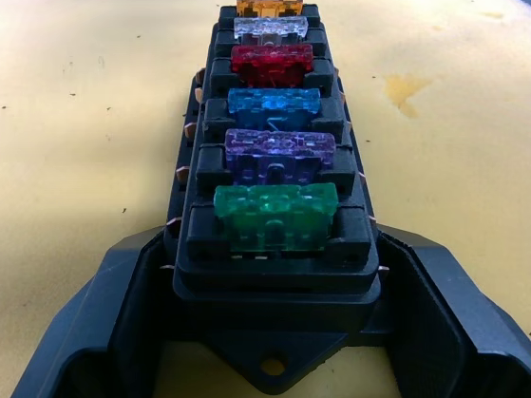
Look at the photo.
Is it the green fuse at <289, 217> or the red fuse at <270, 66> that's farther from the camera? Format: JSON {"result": "red fuse"}
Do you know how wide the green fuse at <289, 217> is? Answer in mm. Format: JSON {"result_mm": 12}
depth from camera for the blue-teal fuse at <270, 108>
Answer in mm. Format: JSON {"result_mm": 91}
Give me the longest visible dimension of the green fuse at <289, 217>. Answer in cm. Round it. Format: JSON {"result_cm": 2}
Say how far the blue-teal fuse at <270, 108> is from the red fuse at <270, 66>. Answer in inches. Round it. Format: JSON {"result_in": 1}
